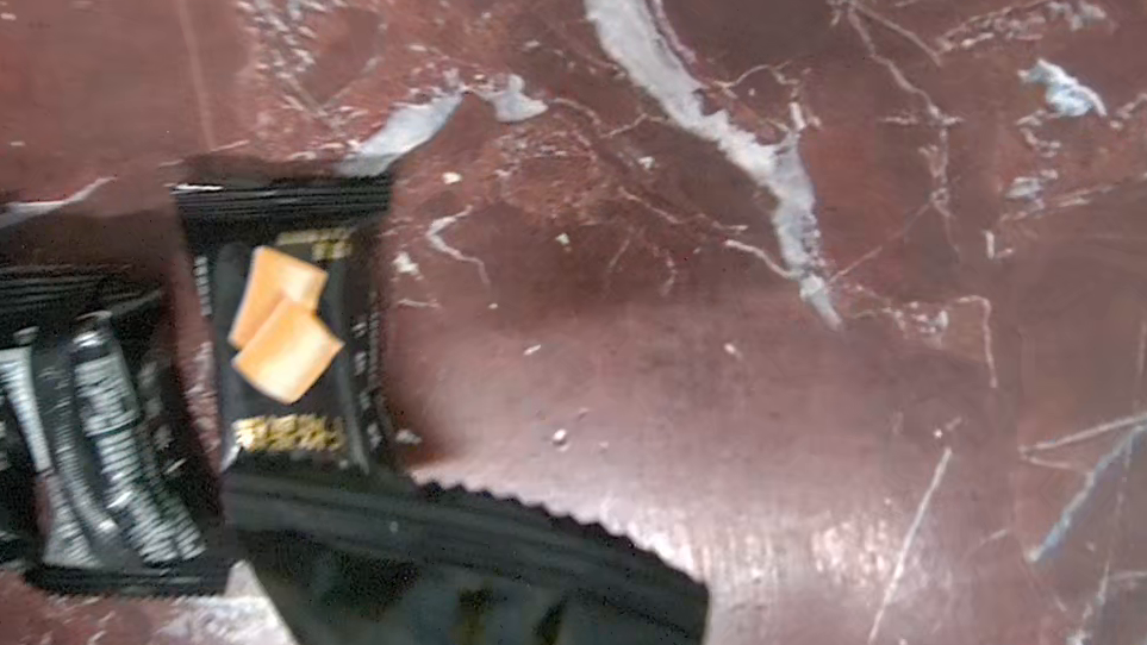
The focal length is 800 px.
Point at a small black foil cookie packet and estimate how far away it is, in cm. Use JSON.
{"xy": [35, 420], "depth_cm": 18.0}
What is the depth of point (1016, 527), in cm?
17.1
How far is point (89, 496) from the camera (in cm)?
18.5
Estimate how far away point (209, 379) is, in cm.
20.4
